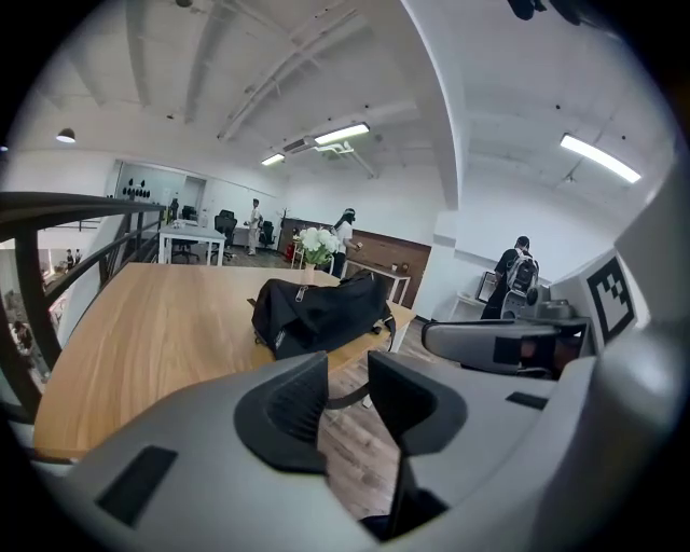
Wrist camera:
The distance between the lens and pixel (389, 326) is 56 centimeters.
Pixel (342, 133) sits 225 centimeters from the camera.
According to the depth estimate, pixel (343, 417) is 83 centimeters from the camera.
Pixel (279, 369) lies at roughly 7 centimeters from the camera.
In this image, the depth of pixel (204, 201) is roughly 387 centimeters.
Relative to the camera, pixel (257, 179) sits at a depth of 473 centimeters.
